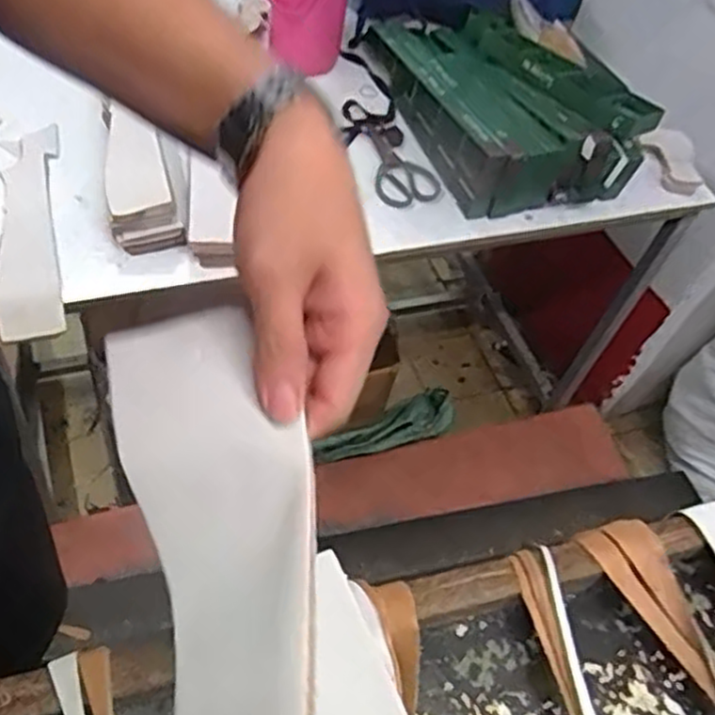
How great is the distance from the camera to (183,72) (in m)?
0.356

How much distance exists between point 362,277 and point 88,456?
147.8 centimetres

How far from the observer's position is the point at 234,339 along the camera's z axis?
336 millimetres

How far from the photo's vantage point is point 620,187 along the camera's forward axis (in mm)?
1354

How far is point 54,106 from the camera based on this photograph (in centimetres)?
125.8

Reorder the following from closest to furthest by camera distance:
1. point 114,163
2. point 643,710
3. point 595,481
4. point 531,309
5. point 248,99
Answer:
point 248,99, point 643,710, point 114,163, point 595,481, point 531,309

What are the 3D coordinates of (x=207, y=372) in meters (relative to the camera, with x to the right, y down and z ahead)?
(-0.069, 0.007, 0.335)

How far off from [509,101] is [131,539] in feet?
3.590

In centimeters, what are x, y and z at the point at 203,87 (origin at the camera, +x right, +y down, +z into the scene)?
(-7.2, -12.2, 35.3)

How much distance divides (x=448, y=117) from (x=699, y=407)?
904 mm

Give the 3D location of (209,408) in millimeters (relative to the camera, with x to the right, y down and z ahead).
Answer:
(-68, 24, 330)

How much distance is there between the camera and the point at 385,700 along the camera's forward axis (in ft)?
1.412

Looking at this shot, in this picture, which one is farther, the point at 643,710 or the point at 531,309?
the point at 531,309

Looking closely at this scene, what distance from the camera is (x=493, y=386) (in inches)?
79.60

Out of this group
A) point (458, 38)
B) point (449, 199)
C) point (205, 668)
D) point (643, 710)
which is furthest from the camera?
point (458, 38)

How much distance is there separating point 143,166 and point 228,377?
83.4 centimetres

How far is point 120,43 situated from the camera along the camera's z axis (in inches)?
14.32

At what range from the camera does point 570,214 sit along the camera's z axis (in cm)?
126.2

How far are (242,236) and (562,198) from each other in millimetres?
1030

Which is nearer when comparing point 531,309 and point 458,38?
point 458,38

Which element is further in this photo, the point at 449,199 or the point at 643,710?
the point at 449,199

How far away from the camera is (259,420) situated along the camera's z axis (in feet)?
1.065

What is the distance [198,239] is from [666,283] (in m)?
1.049
